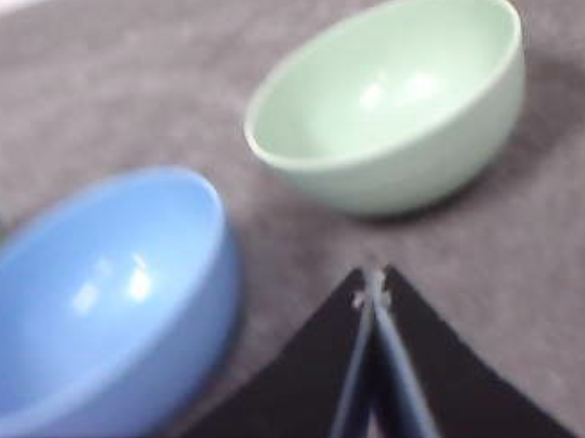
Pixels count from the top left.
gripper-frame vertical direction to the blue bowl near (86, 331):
down
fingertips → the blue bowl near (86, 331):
289 millimetres
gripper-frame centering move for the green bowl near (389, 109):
right: 9 millimetres and down: 72 millimetres
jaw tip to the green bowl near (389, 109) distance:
301 millimetres
